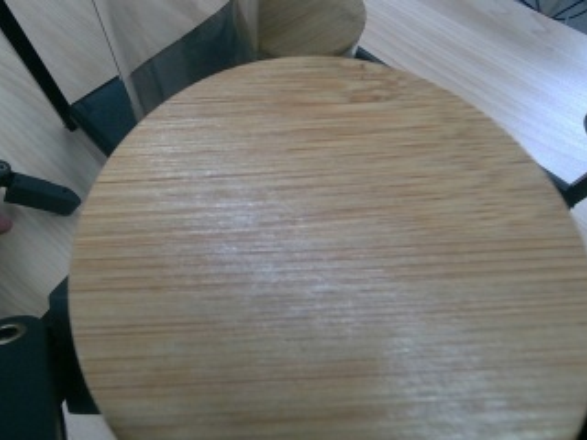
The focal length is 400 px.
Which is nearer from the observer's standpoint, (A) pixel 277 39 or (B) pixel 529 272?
(B) pixel 529 272

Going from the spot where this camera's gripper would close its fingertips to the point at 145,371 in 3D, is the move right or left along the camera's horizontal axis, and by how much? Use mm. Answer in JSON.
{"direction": "left", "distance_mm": 19}

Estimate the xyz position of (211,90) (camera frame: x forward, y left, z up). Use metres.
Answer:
(0.071, 0.015, 0.024)

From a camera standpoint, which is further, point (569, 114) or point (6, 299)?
point (569, 114)

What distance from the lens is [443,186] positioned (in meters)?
0.068

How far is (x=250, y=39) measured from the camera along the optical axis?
0.525 ft

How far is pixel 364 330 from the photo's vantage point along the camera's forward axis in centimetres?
5.9

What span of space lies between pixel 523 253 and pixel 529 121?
30.2cm

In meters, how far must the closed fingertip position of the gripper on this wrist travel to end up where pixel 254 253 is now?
0.051

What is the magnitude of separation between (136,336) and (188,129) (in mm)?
35

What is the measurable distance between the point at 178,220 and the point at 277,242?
0.016 m

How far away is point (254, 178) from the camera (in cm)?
6.6

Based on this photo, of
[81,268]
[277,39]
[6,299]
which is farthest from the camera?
[6,299]

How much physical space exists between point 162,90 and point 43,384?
0.131m

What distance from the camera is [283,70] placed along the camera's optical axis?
73 millimetres

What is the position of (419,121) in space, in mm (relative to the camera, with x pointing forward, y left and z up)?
(72, -22, 17)

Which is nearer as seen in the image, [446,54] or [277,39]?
[277,39]

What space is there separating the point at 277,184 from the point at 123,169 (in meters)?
0.026

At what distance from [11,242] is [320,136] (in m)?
0.255

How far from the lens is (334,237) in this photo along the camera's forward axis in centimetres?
6.3

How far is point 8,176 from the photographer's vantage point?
0.708 feet

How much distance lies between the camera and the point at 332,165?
6.8cm

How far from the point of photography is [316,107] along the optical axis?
0.071 metres

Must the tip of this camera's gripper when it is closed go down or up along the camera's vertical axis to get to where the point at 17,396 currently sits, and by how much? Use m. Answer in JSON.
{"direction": "down", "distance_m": 0.018}

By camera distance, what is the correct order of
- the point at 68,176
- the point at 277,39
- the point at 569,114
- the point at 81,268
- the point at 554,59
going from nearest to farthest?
the point at 81,268 → the point at 277,39 → the point at 68,176 → the point at 569,114 → the point at 554,59

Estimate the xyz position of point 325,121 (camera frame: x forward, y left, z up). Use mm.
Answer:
(70, -5, 17)

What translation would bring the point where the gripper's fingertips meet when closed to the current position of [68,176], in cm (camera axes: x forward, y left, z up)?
(15.2, 15.6, 3.9)
